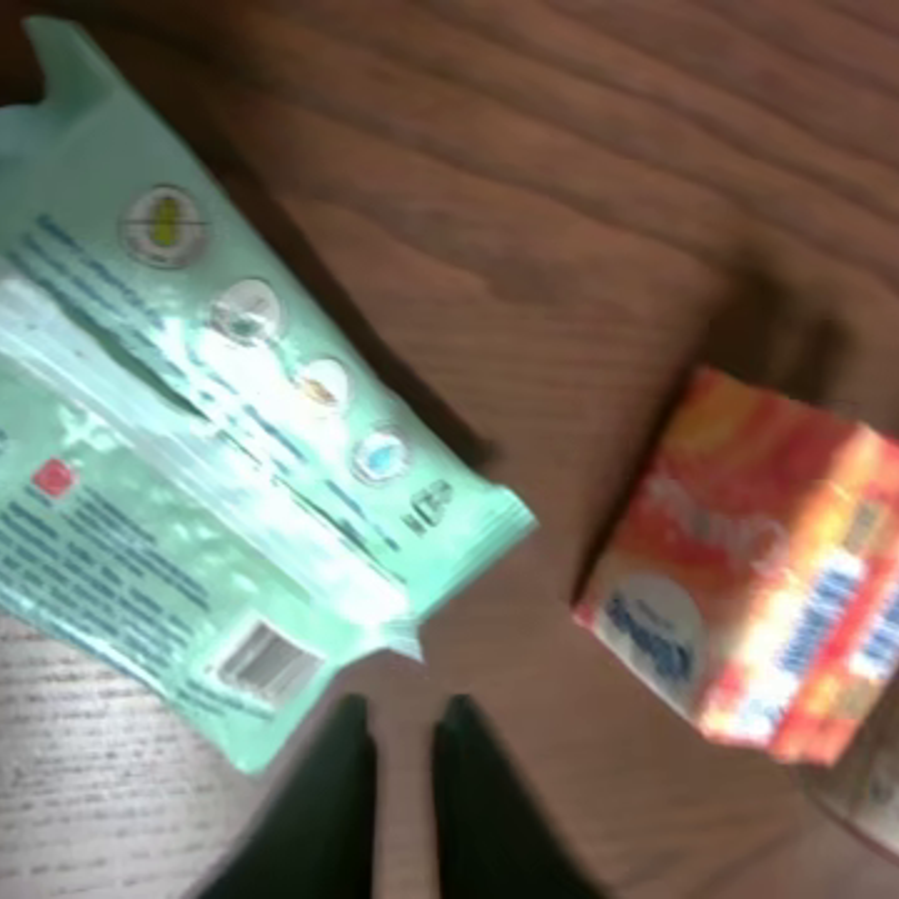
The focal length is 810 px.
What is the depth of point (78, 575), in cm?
14.3
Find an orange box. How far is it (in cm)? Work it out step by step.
Location: (725, 578)
Opposite edges: (662, 697), (814, 410)
Apparent span = √((814 - 662)² + (697 - 410)²) = 325 px
Physical span ≈ 7.2 cm
Distance from the camera = focal length × physical span / apparent span = 810 × 7.2 / 325 = 17.9 cm
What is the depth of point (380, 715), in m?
0.20
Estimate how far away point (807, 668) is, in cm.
18.0
